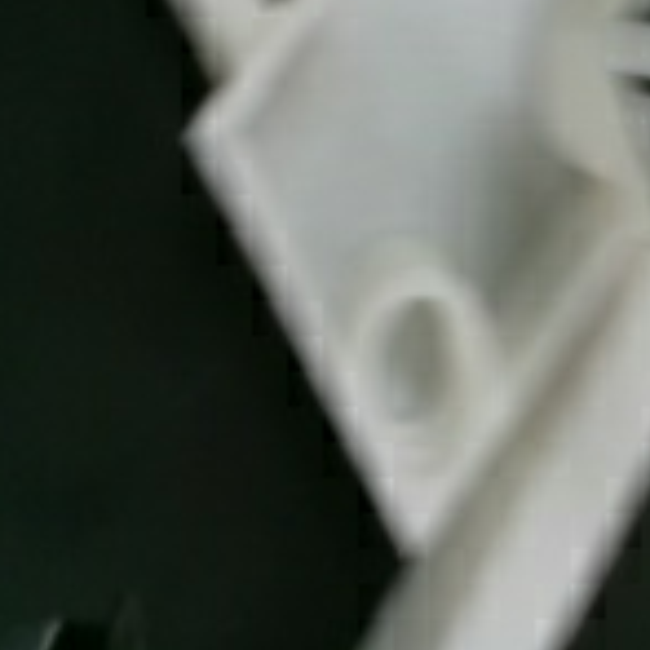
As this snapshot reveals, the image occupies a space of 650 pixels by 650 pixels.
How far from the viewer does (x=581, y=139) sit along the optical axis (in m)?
0.16

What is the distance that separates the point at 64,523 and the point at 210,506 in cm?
3.5

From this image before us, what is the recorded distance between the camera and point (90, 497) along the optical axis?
183mm

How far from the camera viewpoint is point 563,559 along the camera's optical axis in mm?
167

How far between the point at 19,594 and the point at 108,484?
26 mm

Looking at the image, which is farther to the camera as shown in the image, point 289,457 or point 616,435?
point 289,457

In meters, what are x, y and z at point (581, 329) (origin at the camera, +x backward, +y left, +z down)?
(-0.166, -0.063, 0.001)

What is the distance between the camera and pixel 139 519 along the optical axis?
18.5 cm

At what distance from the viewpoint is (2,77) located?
16.7 cm

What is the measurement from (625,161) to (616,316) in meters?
0.03

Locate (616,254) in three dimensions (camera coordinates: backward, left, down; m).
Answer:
(-0.163, -0.071, -0.010)

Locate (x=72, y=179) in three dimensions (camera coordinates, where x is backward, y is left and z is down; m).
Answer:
(-0.172, 0.059, -0.019)

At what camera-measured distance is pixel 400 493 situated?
0.16 meters

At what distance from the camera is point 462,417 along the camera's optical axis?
0.541 feet

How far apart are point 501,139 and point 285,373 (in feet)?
0.22

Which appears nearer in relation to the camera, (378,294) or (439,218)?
(378,294)

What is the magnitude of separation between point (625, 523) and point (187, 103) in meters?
0.14

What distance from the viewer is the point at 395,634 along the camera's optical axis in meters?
0.19

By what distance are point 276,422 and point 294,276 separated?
0.04 m

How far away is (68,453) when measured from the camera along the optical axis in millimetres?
181

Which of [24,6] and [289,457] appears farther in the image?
[289,457]
